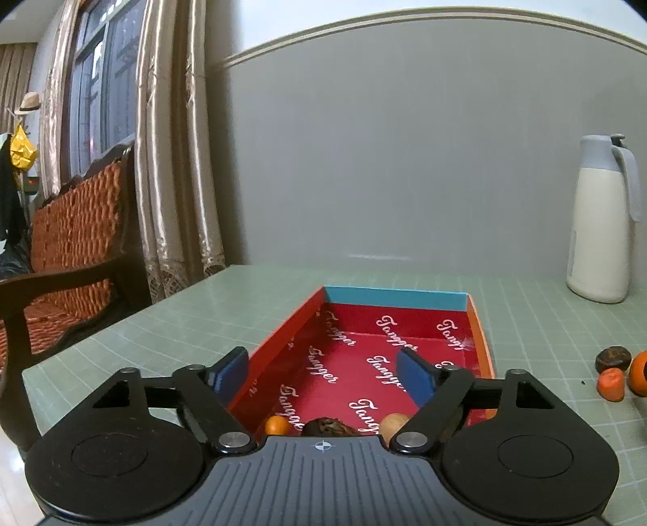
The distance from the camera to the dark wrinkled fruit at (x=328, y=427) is 16.8 centimeters.
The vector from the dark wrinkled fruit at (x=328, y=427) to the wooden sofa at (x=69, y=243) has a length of 129.3 centimeters.
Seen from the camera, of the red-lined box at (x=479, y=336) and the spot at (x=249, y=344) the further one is the spot at (x=249, y=344).
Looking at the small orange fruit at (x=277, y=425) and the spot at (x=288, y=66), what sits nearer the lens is the small orange fruit at (x=277, y=425).
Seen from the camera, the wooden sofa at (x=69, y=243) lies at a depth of 90.0 centimeters.
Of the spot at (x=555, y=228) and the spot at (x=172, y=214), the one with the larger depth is the spot at (x=172, y=214).
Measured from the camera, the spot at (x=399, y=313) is 32.8 centimeters away.
